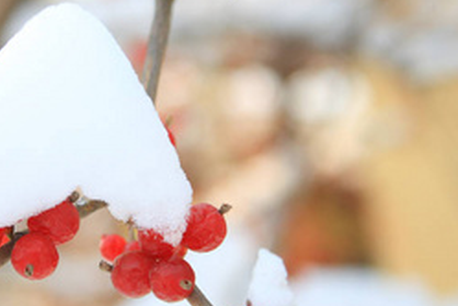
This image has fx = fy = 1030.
Query: Tell me how far into the scene the snow cap on branch located at (59, 133) sits, measured from the camera.
Result: about 0.147 metres
Query: How far is the surface at (120, 133) from me, looking through this camera?
Result: about 0.147 metres
Query: What's the length of the vector from the snow cap on branch located at (59, 133) to the surface at (22, 100)?
Result: about 0.007 metres
Query: The red berry cluster located at (162, 257) is how far from the camera?
Result: about 0.157 metres
Query: please estimate depth for the surface at (120, 190)
Result: about 0.147 metres
Query: Camera distance of the surface at (149, 222)?
Result: about 0.149 metres
Query: Can you tell how far the surface at (22, 100) is from the camera?
Result: about 0.148 metres
